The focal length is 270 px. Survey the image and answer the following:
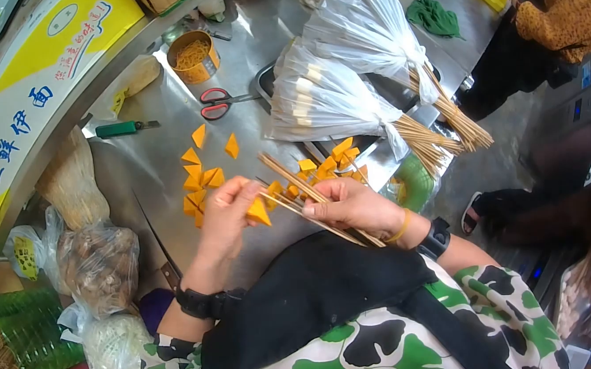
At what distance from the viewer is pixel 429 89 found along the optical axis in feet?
1.408

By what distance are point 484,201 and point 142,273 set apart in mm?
1680

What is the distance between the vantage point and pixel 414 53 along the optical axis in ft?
1.365

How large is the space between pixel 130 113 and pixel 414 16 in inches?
34.18

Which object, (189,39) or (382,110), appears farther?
(189,39)

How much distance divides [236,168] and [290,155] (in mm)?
123

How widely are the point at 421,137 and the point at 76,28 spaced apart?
617 mm

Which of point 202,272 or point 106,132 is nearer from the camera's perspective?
point 202,272

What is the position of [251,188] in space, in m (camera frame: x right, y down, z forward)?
(-0.055, 0.006, 0.343)

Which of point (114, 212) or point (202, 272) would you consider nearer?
point (202, 272)

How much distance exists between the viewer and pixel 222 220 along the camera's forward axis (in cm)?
31.6

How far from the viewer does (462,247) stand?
0.304 m

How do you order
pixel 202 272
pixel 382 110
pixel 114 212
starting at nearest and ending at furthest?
1. pixel 202 272
2. pixel 382 110
3. pixel 114 212

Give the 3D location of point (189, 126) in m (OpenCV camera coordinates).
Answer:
(-0.248, -0.136, 0.592)

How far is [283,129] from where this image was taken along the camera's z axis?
496 millimetres

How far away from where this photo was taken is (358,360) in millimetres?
174

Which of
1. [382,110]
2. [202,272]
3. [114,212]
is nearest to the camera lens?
[202,272]

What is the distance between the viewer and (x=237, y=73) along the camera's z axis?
0.611 meters

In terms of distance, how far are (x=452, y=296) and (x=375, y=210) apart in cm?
14.2

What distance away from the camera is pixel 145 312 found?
19.57 inches

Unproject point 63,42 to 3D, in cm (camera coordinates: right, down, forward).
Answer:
(-30.8, -18.9, 22.3)

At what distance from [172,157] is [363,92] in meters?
0.442

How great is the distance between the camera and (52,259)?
448 mm
